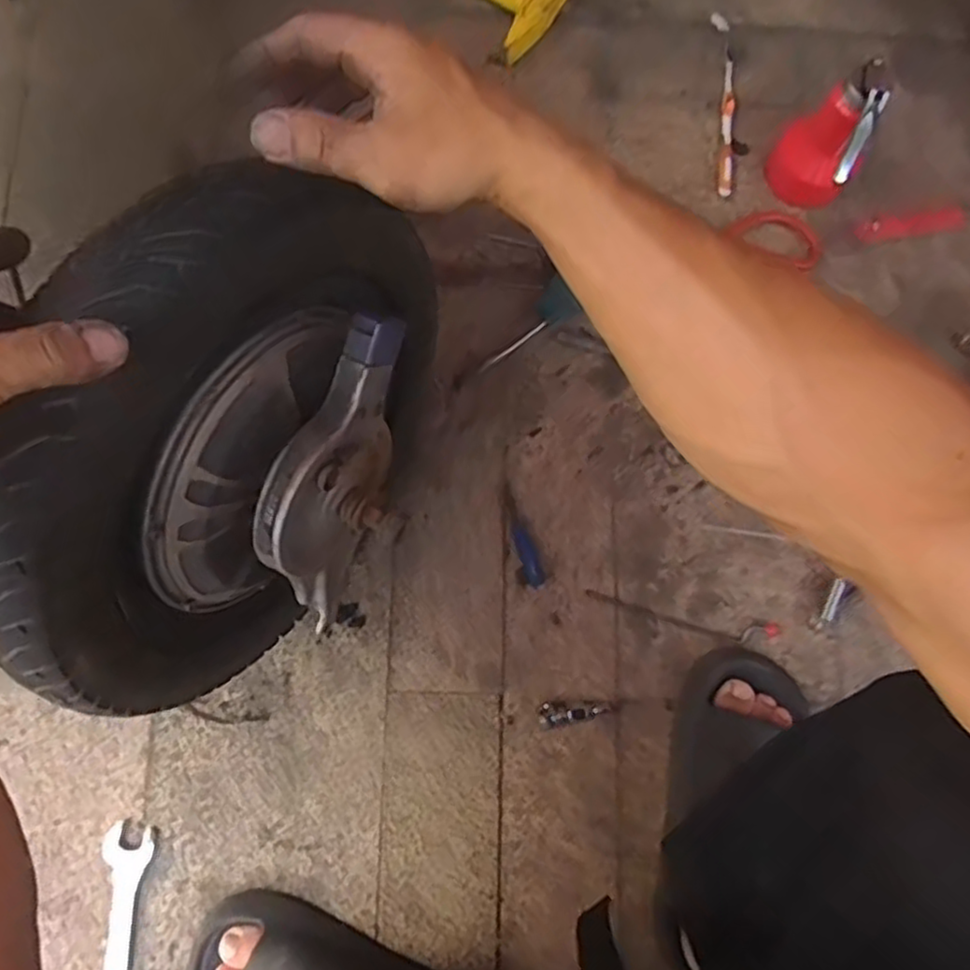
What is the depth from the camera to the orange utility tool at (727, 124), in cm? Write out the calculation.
Edges: (728, 51), (724, 198)
Real size across the line of sight ≈ 14.8 cm
Size in pixels = √((728 − 724)² + (198 − 51)²) = 147 px
Focal length ≈ 710 px
Depth = focal length × real size ÷ size in pixels = 710 × 14.8 ÷ 147 = 71.5 cm
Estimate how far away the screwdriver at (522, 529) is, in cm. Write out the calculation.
Edges: (505, 482), (536, 589)
Real size across the line of sight ≈ 10.1 cm
Size in pixels = √((536 − 505)² + (589 − 482)²) = 111 px
Depth = focal length × real size ÷ size in pixels = 710 × 10.1 ÷ 111 = 64.6 cm
